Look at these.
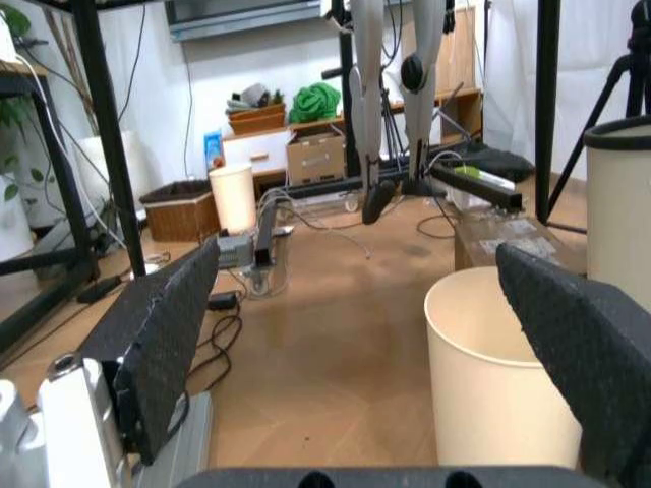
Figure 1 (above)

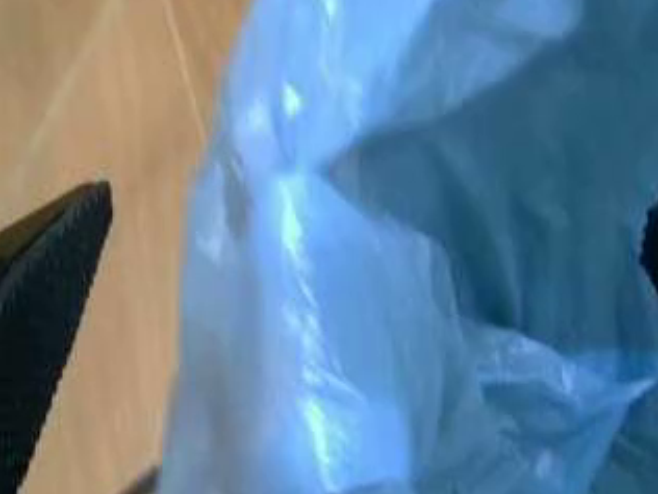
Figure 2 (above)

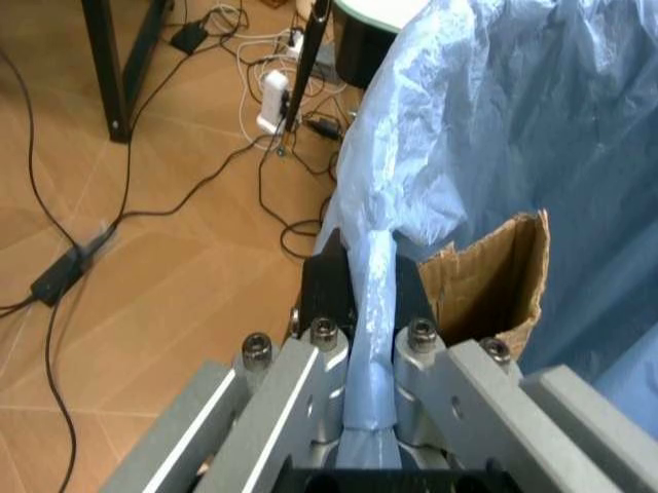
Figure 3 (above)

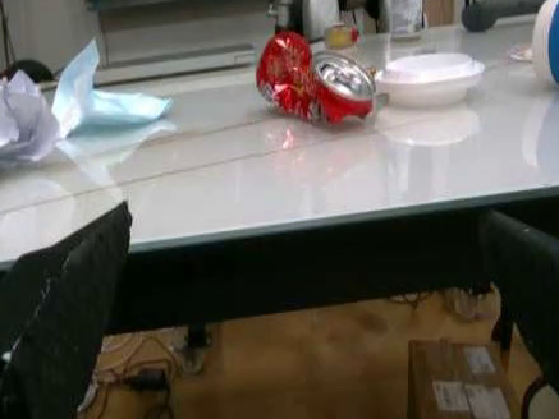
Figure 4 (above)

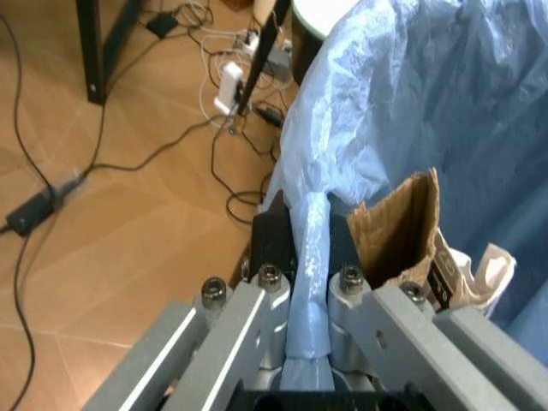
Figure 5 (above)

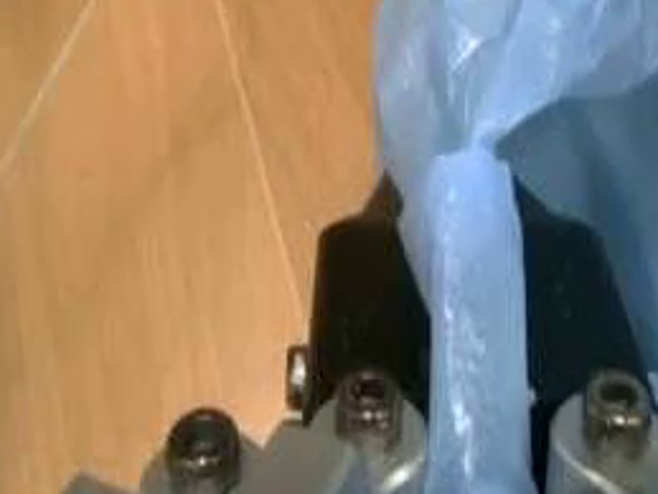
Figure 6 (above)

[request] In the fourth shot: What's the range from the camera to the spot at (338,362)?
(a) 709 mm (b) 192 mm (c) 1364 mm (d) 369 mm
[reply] c
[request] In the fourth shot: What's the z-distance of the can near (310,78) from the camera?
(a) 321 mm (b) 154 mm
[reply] a
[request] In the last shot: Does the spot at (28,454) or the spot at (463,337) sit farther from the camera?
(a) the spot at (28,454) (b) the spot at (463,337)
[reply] a
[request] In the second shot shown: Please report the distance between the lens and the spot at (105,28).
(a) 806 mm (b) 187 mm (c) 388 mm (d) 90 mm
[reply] c
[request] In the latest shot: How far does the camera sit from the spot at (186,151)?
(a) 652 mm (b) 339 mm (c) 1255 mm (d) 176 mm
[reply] b
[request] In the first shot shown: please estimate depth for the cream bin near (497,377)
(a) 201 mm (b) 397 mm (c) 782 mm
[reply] b
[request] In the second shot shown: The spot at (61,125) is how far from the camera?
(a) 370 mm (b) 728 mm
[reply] a
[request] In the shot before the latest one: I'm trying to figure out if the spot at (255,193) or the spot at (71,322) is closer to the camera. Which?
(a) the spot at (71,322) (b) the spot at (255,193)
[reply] a
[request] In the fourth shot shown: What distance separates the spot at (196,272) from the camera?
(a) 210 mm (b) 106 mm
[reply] a
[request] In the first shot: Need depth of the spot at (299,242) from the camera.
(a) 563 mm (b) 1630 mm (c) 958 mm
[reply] b
